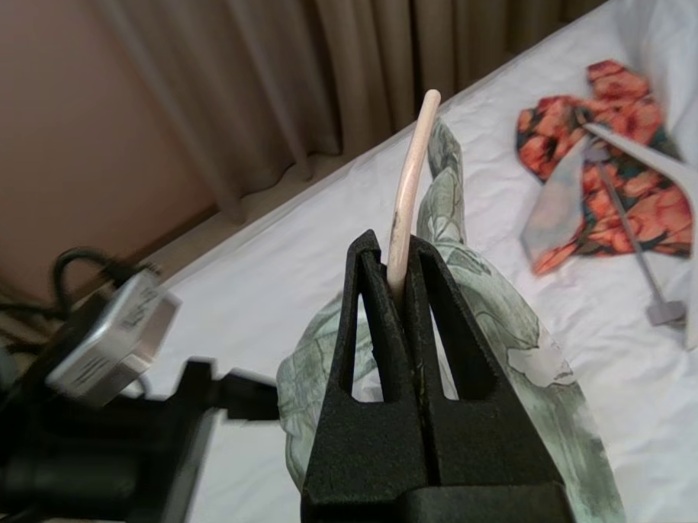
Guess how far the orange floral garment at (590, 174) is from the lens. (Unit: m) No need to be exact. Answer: 0.85 m
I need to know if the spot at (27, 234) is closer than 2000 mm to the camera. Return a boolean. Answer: true
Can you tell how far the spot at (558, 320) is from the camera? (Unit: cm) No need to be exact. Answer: 75 cm
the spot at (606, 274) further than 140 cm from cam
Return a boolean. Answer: false
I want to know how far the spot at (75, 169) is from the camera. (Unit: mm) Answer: 1610 mm
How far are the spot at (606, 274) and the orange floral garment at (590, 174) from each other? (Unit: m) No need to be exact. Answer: 0.19 m
